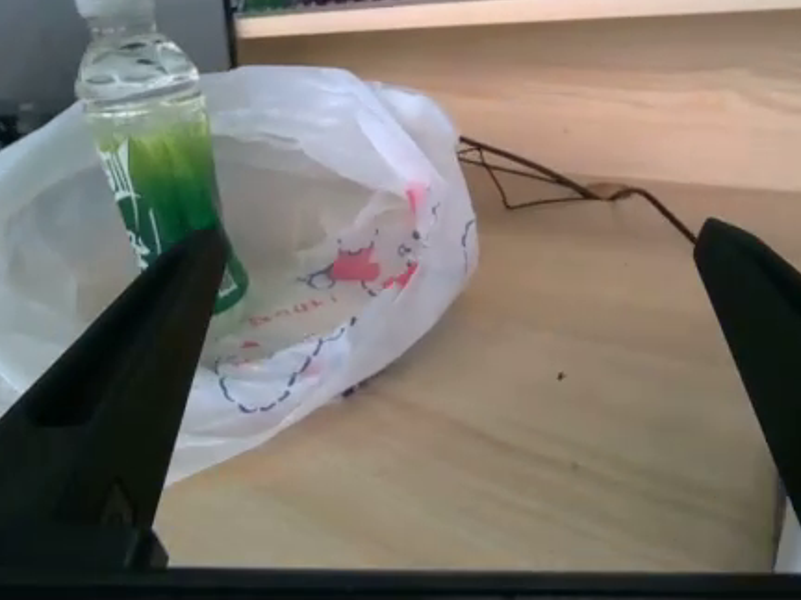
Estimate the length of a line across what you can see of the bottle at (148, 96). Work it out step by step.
Physical span ≈ 7.0 cm
Edges: (85, 120), (197, 79)
Span in the image = √((197 − 85)² + (120 − 79)²) = 119 px
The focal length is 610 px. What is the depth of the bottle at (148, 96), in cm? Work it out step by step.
Distance = focal length × physical span ÷ span in the image = 610 × 7.0 ÷ 119 = 35.9 cm
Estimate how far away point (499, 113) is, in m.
0.654
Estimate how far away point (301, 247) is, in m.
0.524
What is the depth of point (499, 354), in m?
0.377
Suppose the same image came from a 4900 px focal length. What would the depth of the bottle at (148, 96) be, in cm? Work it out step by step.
Distance = focal length × physical span ÷ span in the image = 4900 × 7.0 ÷ 119 = 288.2 cm
